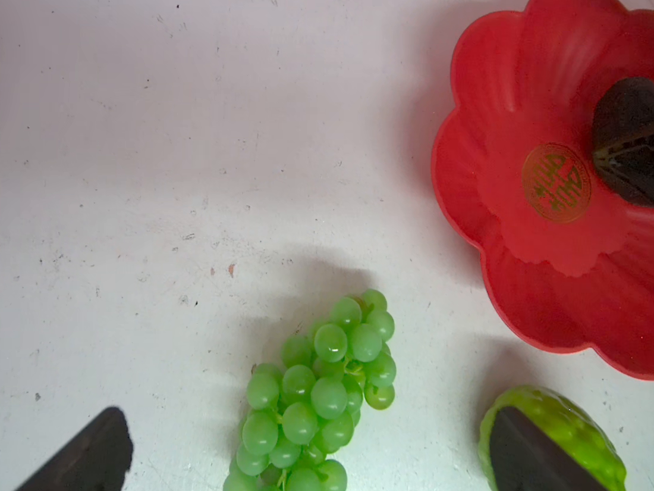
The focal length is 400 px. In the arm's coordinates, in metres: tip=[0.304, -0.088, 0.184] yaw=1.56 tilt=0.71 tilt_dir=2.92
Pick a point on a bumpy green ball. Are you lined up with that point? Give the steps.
Bumpy green ball: at (561, 418)
Going straight down, the gripper lands at: (259, 351)
Error right in the picture ≈ 0.174 m
Error up in the picture ≈ -0.034 m
Picture right, in the arm's axes = (cos(yaw), sin(yaw)) = (cos(1.56), sin(1.56)) = (0.011, 1.000)
Picture up, in the arm's axes = (-sin(yaw), cos(yaw)) = (-1.000, 0.011)
Move = error right × picture right + error up × picture up = 0.174 × (0.011, 1.000) + (-0.034) × (-1.000, 0.011) = (0.036, 0.174) m
Goal = tip + move = (0.304, -0.088) + (0.036, 0.174) = (0.340, 0.086) m
Length of the move = √(0.036² + 0.174²) = 0.178 m
Lined up (within 0.02 m)? 0.178 ≥ 0.02, so no
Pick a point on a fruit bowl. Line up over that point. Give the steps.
Fruit bowl: at (604, 280)
Going straight down, the gripper lands at: (259, 351)
Error right in the picture ≈ 0.259 m
Error up in the picture ≈ 0.044 m
Picture right, in the arm's axes = (cos(yaw), sin(yaw)) = (cos(1.56), sin(1.56)) = (0.011, 1.000)
Picture up, in the arm's axes = (-sin(yaw), cos(yaw)) = (-1.000, 0.011)
Move = error right × picture right + error up × picture up = 0.259 × (0.011, 1.000) + 0.044 × (-1.000, 0.011) = (-0.041, 0.259) m
Goal = tip + move = (0.304, -0.088) + (-0.041, 0.259) = (0.263, 0.171) m
Length of the move = √((-0.041)² + 0.259²) = 0.262 m
Lined up before moving (within 0.02 m)? 0.262 ≥ 0.02, so no
